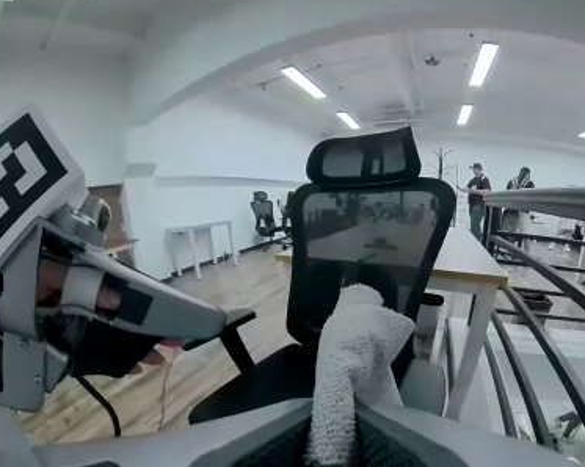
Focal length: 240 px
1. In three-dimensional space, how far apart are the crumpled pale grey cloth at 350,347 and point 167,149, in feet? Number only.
12.8
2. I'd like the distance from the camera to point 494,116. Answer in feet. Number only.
13.1
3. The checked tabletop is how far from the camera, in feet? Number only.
No checked tabletop visible.
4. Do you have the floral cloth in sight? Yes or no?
No.
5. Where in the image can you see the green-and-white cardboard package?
Not found.
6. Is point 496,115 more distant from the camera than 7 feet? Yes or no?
Yes.
